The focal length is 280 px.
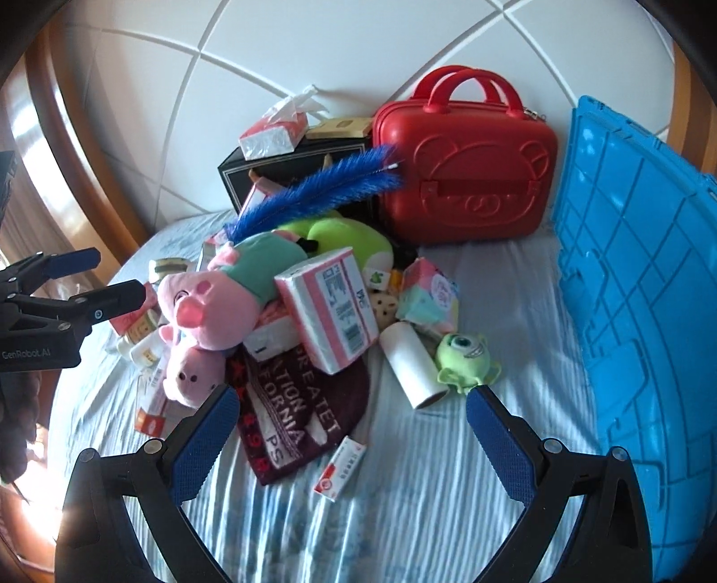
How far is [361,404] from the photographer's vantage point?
281 millimetres

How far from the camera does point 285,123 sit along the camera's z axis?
318 millimetres

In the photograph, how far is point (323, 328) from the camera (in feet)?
0.845

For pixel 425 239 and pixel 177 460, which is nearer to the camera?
pixel 177 460

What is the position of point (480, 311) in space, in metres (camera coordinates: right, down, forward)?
(0.165, 0.006, 0.333)

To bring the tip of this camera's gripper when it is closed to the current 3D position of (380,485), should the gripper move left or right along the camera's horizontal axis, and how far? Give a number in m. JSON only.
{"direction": "right", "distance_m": 0.026}

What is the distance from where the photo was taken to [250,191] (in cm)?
37.8

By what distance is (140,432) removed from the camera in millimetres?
256

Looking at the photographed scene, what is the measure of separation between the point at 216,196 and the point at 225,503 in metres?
0.645

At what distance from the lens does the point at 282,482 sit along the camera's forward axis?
0.242 m

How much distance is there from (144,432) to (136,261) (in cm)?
52.3

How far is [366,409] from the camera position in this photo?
28.1 cm

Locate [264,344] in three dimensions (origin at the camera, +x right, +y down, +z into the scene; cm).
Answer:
(-10.0, 4.3, 30.1)

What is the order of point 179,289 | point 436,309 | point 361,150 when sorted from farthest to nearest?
point 361,150 → point 436,309 → point 179,289

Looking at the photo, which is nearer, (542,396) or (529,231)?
(542,396)

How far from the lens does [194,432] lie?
0.074 meters

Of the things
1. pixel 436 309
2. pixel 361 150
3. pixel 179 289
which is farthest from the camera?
pixel 361 150

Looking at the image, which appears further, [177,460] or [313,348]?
[313,348]

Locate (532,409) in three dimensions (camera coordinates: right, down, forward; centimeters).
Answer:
(19.9, 11.4, 24.6)

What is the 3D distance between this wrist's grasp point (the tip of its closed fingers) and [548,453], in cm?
9.1

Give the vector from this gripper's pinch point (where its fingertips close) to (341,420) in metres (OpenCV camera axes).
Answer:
(-0.013, 0.081, 0.141)

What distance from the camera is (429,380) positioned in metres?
0.258

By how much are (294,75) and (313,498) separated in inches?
24.25

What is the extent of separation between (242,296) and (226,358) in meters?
0.108

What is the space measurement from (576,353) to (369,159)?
36.1 centimetres

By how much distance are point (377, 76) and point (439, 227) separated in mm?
286

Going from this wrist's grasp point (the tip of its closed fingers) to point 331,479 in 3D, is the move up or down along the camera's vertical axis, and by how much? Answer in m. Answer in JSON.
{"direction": "down", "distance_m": 0.129}
